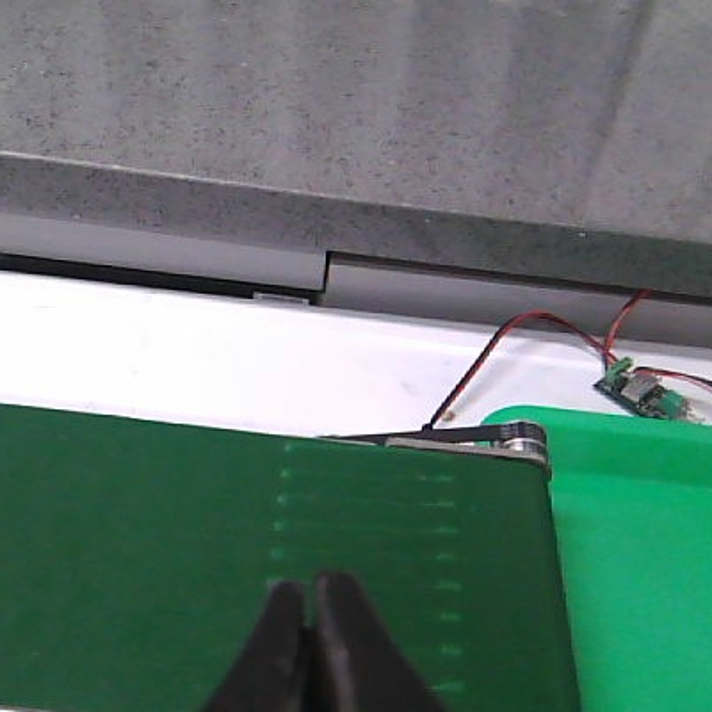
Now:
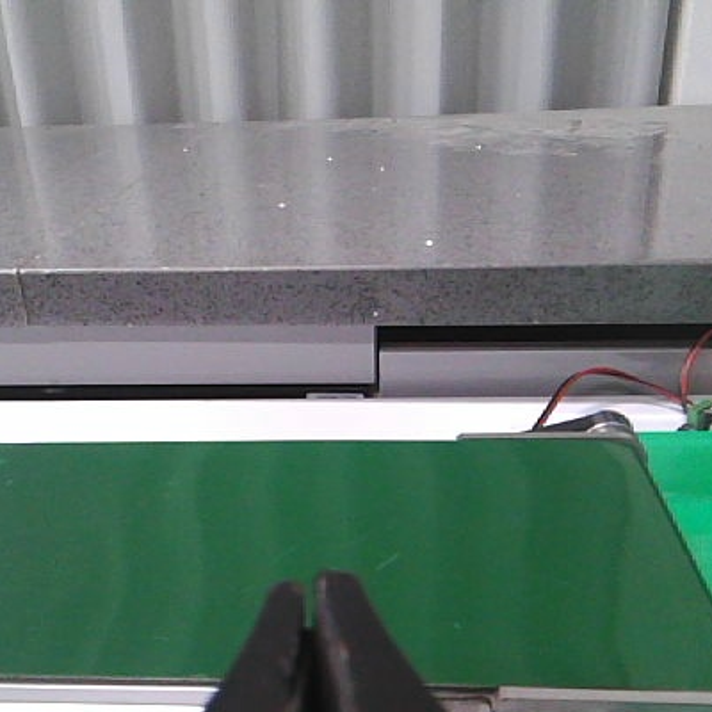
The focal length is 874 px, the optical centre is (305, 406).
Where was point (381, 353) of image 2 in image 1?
[331, 265]
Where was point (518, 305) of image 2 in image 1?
[470, 250]
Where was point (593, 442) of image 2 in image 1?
[507, 462]
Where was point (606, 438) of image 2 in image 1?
[519, 459]
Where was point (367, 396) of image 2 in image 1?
[313, 302]
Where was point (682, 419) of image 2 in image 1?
[601, 370]
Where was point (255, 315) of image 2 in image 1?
[207, 225]
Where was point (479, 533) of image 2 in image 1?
[391, 567]
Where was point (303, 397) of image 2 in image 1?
[250, 297]
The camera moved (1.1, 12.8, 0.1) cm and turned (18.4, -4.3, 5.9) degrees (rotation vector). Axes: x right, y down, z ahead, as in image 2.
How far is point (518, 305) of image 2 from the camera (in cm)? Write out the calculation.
Match in image 1: (470, 250)
Lens distortion: small
With the camera's turn undone = (470, 250) rotated by (-18.4, 4.3, -5.9) degrees = (535, 513)
Parallax in y = 513 - 305 = 208 px
Pixels from centre = 513 - 406 = 107 px
Depth = (focal length · move down - pixels from centre · move ahead) / parallax = (874 · 12.8 - 107 · 0.1) / 208 = (11187.2 - 10.7) / 208 = 11176.5 / 208 = 53.7 cm
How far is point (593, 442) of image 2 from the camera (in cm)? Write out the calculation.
Match in image 1: (507, 462)
Lens distortion: small
With the camera's turn undone = (507, 462) rotated by (-18.4, 4.3, -5.9) degrees = (616, 737)
Parallax in y = 737 - 442 = 295 px
Pixels from centre = 737 - 406 = 331 px
Depth = (focal length · move down - pixels from centre · move ahead) / parallax = (874 · 12.8 - 331 · 0.1) / 295 = (11187.2 - 33.1) / 295 = 11154.1 / 295 = 37.8 cm
